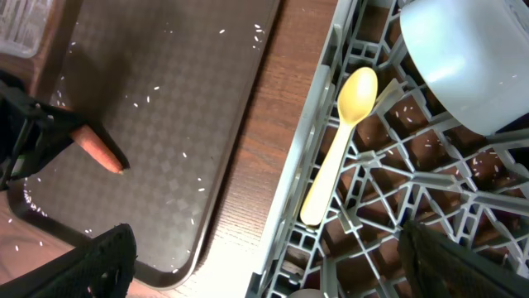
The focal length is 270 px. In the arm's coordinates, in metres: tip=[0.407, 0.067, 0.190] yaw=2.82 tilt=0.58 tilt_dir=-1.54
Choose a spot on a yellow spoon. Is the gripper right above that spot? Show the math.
Yellow spoon: at (357, 96)
Going straight down, the gripper lands at: (302, 203)
Error right in the picture ≈ 0.053 m
Error up in the picture ≈ 0.100 m
Picture right, in the arm's axes = (cos(yaw), sin(yaw)) = (cos(2.82), sin(2.82)) = (-0.949, 0.316)
Picture up, in the arm's axes = (-sin(yaw), cos(yaw)) = (-0.316, -0.949)
Move = error right × picture right + error up × picture up = 0.053 × (-0.949, 0.316) + 0.100 × (-0.316, -0.949) = (-0.082, -0.078) m
New position = tip + move = (0.407, 0.067) + (-0.082, -0.078) = (0.325, -0.011) m
Length of the move = √((-0.082)² + (-0.078)²) = 0.113 m
Lined up (within 0.02 m)? 0.113 ≥ 0.02, so no
